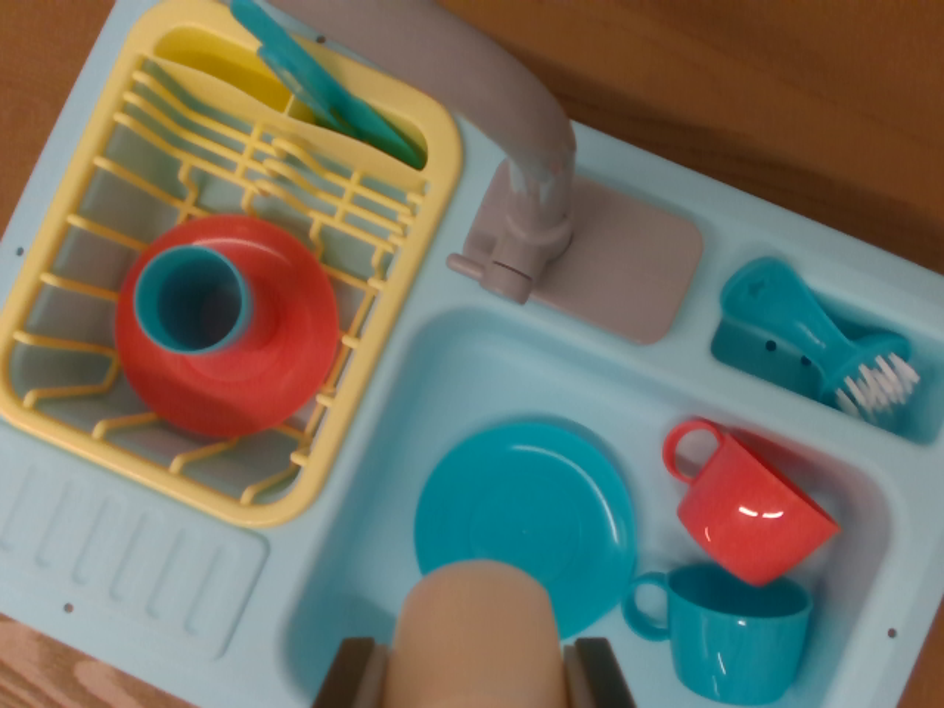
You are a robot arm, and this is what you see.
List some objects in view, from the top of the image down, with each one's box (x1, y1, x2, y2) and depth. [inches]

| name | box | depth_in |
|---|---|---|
| yellow dish rack | [0, 0, 462, 527] | 15.5 |
| teal toy utensil | [230, 0, 423, 168] | 14.0 |
| light blue toy sink | [0, 0, 944, 708] | 14.1 |
| gray toy faucet | [270, 0, 702, 344] | 13.2 |
| red toy plate | [115, 215, 339, 437] | 15.9 |
| blue toy cup | [134, 245, 254, 355] | 14.8 |
| teal toy utensil | [721, 258, 919, 429] | 14.0 |
| red toy cup | [662, 420, 839, 586] | 14.1 |
| blue toy plate | [414, 422, 636, 637] | 15.8 |
| blue toy cup | [622, 563, 813, 705] | 13.6 |

